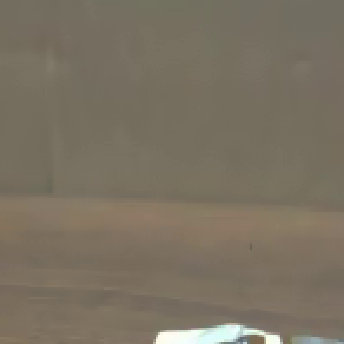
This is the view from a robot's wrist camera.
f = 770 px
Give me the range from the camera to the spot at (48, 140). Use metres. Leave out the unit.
0.634
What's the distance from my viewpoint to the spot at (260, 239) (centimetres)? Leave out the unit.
57.4
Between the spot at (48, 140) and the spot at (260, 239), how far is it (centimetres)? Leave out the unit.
19.1
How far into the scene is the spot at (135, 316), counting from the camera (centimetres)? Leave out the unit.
46.9
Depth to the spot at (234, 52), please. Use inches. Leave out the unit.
23.3
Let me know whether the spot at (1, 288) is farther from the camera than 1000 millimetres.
No
